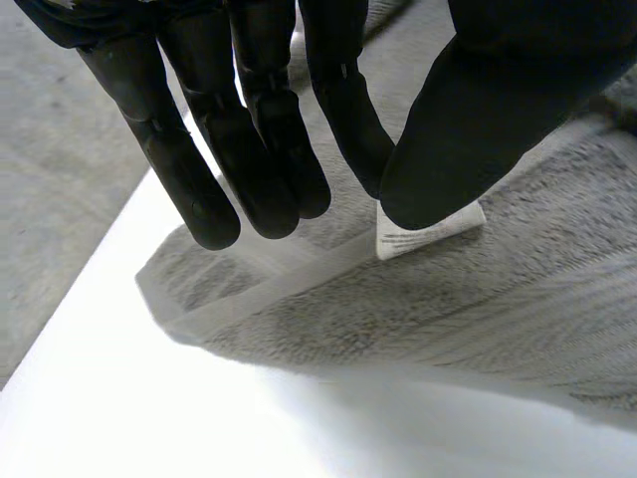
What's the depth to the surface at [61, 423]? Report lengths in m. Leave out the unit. 0.326
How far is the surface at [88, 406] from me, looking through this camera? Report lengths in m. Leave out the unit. 0.312
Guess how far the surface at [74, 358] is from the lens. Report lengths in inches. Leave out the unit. 15.3
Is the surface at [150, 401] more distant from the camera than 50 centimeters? Nope.
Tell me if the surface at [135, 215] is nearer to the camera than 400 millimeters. Nope.
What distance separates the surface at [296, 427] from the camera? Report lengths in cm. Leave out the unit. 17.8
